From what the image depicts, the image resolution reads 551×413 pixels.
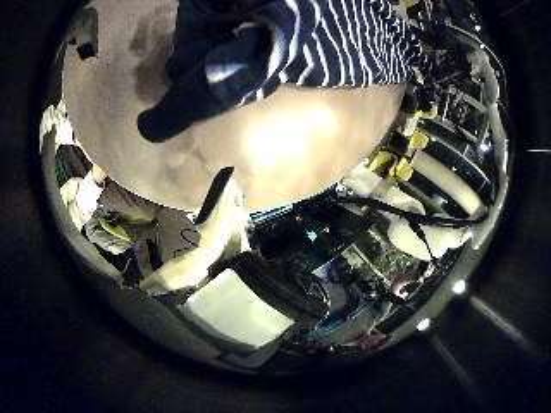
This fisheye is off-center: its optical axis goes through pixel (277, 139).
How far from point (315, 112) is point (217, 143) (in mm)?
140

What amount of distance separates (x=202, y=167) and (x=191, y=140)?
39mm

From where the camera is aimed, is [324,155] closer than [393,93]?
Yes

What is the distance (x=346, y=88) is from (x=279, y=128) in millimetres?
135

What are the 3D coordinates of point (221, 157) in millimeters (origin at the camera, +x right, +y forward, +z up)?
(-69, 152, -22)

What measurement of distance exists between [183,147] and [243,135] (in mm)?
72

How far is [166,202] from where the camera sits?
139 millimetres

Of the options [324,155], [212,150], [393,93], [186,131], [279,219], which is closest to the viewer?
[186,131]

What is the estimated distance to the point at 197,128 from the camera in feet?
0.412

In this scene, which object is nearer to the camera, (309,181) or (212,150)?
(212,150)

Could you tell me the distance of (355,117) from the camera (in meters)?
0.234

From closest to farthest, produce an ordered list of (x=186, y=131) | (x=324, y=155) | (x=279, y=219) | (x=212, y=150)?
1. (x=186, y=131)
2. (x=212, y=150)
3. (x=324, y=155)
4. (x=279, y=219)

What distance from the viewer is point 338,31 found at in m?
0.117

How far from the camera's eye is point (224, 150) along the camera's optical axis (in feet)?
0.492

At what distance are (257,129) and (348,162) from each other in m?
0.251

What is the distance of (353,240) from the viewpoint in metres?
0.288

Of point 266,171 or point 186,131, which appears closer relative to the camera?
point 186,131

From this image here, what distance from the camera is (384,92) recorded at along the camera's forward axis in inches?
10.00

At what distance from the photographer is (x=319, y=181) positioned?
26.8cm

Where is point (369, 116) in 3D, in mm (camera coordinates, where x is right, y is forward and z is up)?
(209, 256, 53)

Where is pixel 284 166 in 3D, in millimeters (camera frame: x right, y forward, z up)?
(12, 203, -42)

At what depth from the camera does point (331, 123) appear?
20.9 cm

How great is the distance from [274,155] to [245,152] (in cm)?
4.4
